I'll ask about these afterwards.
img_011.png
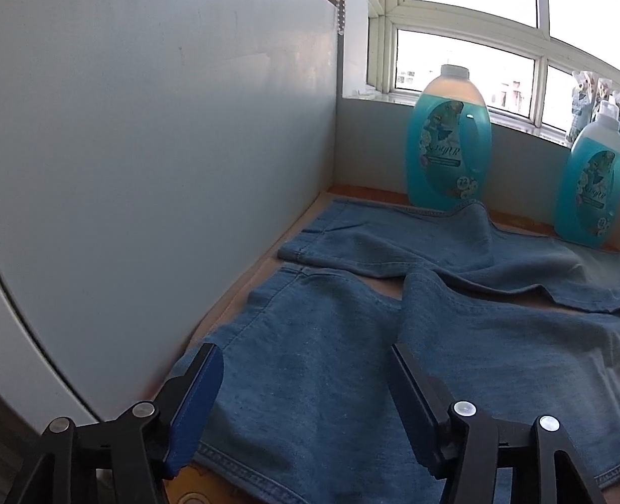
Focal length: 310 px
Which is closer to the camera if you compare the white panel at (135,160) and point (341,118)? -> The white panel at (135,160)
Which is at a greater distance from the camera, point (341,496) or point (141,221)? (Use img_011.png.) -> Point (141,221)
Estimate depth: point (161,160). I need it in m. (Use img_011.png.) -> Approximately 0.198 metres
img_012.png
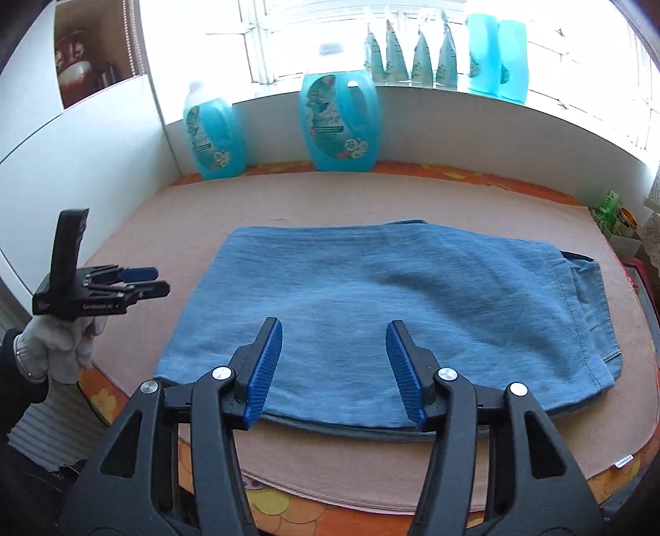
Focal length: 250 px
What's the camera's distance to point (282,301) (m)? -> Approximately 0.268 metres
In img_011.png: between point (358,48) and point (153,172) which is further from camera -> Point (358,48)
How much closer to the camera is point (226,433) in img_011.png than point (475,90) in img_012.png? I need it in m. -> 0.286 metres
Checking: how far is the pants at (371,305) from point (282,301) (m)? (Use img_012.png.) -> Approximately 0.094 metres
